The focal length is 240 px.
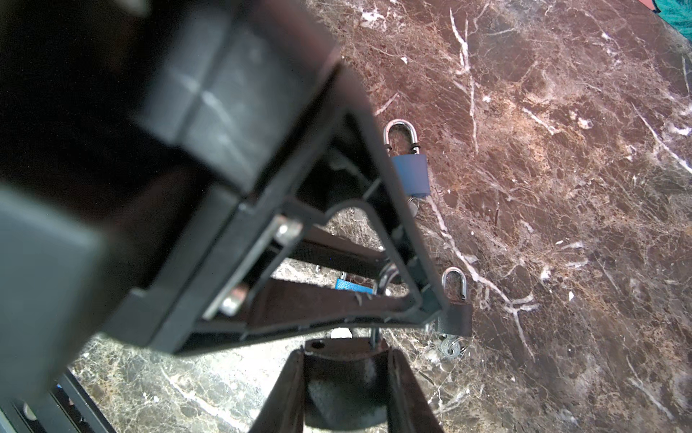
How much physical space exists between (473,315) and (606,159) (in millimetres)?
217

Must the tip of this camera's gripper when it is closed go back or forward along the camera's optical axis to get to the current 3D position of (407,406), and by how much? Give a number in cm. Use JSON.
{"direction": "back", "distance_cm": 2.8}

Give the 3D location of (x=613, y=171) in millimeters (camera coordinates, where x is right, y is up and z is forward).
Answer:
(290, 54, 259)

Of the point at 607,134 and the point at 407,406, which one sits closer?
the point at 407,406

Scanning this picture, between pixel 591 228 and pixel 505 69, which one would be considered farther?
pixel 505 69

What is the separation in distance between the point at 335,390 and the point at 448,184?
0.23 meters

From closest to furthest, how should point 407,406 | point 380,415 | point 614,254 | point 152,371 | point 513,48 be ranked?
1. point 407,406
2. point 380,415
3. point 152,371
4. point 614,254
5. point 513,48

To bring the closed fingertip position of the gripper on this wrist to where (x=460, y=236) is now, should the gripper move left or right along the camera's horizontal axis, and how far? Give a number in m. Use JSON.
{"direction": "right", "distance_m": 0.121}

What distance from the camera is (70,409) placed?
0.22m

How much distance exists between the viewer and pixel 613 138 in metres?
0.27

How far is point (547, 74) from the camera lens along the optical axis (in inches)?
10.87

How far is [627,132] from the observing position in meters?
0.27

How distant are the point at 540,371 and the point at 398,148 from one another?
0.802 feet

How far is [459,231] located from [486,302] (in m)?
0.07

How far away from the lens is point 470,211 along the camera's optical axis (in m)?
0.25

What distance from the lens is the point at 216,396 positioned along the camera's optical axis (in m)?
0.22

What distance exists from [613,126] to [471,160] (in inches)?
6.47

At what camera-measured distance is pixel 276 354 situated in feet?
0.75

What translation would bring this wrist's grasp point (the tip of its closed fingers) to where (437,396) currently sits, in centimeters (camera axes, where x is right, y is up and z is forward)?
(8.9, -9.9, 13.1)

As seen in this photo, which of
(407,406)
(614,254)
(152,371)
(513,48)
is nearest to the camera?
(407,406)

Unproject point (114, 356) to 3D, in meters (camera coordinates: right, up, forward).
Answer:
(-0.216, -0.116, 0.228)

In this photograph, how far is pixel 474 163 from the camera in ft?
0.85

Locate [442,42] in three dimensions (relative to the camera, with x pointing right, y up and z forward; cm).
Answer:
(11.6, 19.7, 28.1)

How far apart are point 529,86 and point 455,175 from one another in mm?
135

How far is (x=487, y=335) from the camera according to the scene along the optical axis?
234mm

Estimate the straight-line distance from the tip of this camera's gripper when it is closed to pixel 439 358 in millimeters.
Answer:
178
